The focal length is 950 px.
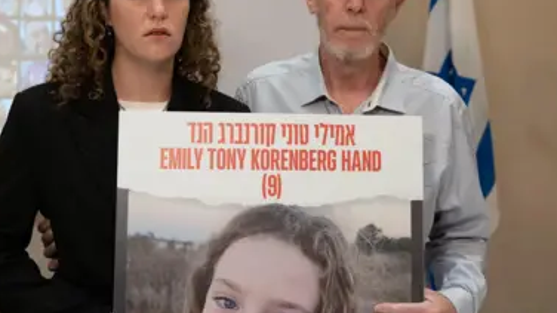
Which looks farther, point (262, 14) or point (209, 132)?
point (262, 14)

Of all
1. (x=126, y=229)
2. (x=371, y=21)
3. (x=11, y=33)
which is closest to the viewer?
(x=126, y=229)

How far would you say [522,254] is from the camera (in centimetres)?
386

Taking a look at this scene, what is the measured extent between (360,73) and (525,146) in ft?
6.66

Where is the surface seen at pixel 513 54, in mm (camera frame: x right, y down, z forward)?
(922, -401, 3746)

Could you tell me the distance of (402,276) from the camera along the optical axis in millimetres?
1528

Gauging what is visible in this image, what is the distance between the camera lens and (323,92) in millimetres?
1966

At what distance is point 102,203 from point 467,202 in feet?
2.40

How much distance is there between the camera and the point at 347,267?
4.98 feet

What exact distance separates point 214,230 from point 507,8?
252 cm

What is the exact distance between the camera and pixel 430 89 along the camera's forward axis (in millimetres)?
1972

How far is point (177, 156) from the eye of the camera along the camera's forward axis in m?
1.51

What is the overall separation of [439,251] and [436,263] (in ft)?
0.08

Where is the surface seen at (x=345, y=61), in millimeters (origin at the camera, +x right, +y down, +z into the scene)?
(135, -190, 1913)

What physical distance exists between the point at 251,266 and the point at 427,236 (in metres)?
0.53

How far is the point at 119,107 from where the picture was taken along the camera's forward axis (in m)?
1.68

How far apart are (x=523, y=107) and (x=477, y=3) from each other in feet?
1.51

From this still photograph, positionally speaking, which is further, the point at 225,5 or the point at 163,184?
the point at 225,5

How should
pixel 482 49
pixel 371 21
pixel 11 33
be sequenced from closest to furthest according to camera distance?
1. pixel 371 21
2. pixel 11 33
3. pixel 482 49

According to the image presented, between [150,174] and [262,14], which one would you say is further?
[262,14]

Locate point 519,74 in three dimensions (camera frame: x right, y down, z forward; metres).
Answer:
(0.95, -0.32, 3.76)

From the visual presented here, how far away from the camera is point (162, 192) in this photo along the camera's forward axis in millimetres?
1500

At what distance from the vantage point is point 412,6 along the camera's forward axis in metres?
3.50
